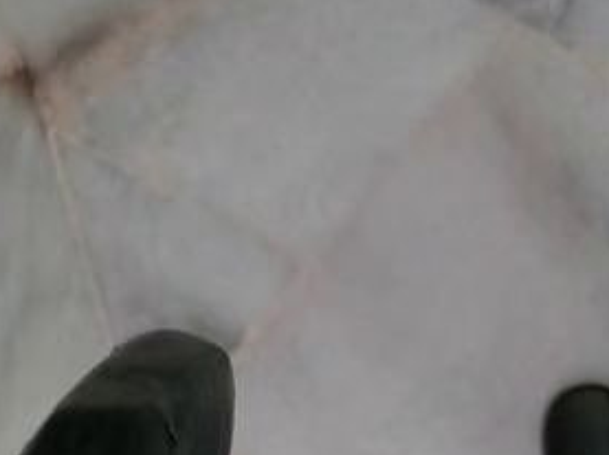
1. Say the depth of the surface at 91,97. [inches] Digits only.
27.1
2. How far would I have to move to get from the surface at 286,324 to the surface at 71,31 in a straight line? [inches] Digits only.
10.6
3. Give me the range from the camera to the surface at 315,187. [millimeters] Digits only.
645
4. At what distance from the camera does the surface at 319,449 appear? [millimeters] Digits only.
630
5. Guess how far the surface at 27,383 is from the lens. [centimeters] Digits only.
68.5
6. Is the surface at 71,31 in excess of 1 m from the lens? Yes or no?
no
